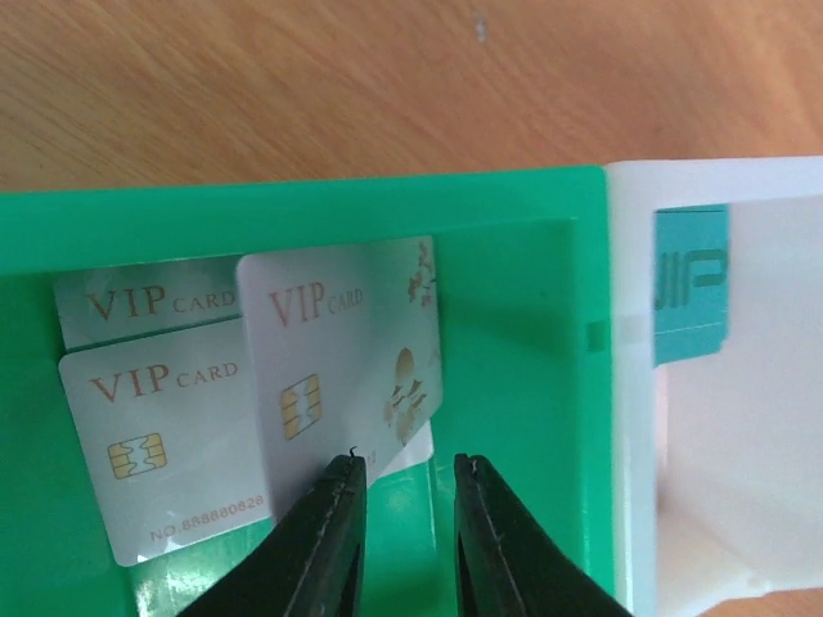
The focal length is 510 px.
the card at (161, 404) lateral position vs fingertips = Left 6 cm
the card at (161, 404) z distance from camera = 12 cm
